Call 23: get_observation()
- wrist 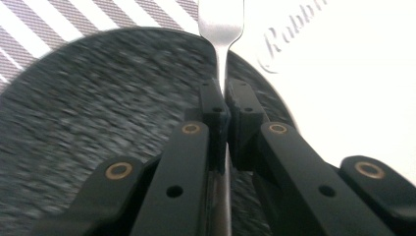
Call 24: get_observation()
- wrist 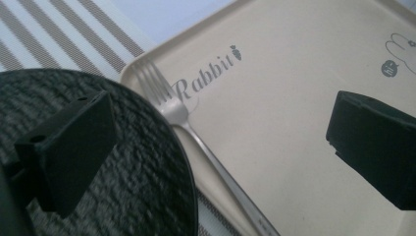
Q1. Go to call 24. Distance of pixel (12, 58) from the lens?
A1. 18.4 cm

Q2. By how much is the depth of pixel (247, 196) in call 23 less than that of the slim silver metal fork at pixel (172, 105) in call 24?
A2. 4.4 cm

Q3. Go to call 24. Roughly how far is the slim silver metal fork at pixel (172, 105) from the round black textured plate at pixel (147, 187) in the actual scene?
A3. 7.3 cm

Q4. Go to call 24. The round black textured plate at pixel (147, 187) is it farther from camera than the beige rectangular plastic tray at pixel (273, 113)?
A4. no

